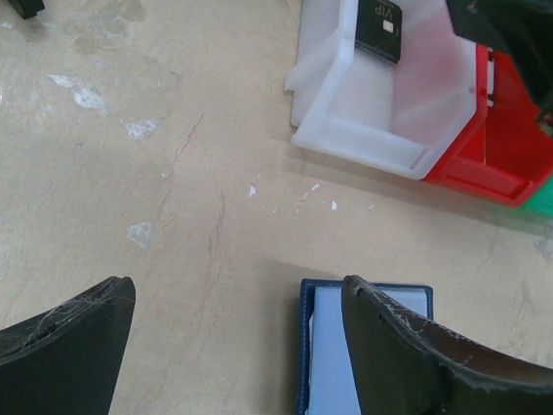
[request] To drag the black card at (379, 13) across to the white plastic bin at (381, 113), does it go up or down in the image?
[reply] down
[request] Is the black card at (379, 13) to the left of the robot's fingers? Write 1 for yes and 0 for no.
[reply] 0
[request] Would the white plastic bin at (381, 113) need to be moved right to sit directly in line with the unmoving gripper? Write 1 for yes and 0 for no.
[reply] 0
